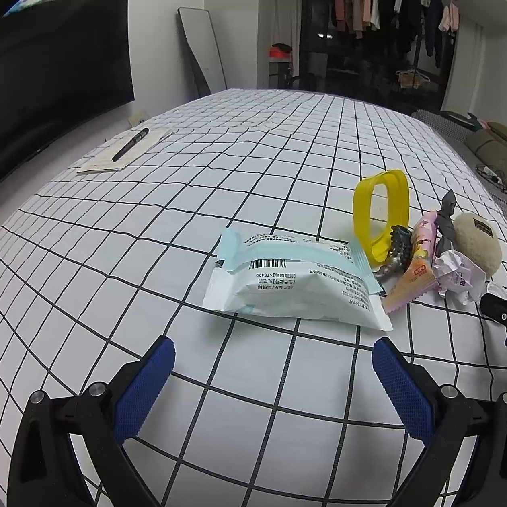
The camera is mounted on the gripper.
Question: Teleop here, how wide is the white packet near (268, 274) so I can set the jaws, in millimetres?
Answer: 48 millimetres, roughly.

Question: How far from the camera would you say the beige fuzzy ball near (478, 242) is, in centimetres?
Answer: That's 16.3 centimetres.

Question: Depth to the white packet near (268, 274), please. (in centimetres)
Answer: Roughly 12.8 centimetres from the viewpoint.

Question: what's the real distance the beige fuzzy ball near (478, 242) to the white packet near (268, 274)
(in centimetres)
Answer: Roughly 19.0 centimetres in a straight line.

